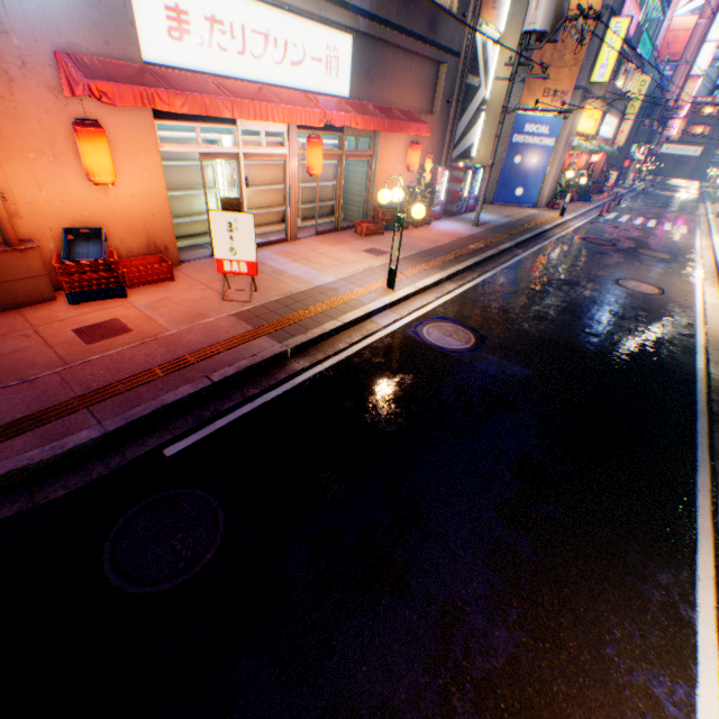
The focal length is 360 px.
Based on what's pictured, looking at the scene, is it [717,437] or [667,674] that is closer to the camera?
[667,674]

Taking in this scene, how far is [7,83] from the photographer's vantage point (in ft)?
18.0

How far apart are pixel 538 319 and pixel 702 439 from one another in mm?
3866

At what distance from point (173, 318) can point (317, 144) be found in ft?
20.1

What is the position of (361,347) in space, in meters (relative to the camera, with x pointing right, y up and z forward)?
(0.03, 0.22, 6.66)

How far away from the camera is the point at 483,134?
19.5 m

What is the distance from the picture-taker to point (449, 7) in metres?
12.6

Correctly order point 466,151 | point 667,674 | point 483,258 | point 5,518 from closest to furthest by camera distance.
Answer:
point 667,674 → point 5,518 → point 483,258 → point 466,151

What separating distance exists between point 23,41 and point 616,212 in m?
29.8

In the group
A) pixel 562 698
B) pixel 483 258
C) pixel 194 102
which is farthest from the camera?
pixel 483 258

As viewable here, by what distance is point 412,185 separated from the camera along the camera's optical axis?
1324 centimetres

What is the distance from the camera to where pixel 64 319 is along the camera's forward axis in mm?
6168

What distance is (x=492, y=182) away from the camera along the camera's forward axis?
66.6ft

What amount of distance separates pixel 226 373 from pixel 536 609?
4576 millimetres

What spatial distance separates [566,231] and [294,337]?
16.7 meters

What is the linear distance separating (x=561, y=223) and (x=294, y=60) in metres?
15.1

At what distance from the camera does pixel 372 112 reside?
10.8 metres

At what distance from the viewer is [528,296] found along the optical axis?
9672mm

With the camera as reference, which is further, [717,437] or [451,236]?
[451,236]

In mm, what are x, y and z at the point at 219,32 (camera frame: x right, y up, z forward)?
(-2935, 6871, 7543)

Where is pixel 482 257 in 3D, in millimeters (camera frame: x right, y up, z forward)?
(3967, 3279, 11594)

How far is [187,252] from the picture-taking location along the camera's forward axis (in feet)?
31.4

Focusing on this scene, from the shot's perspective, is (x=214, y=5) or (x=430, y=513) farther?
(x=214, y=5)
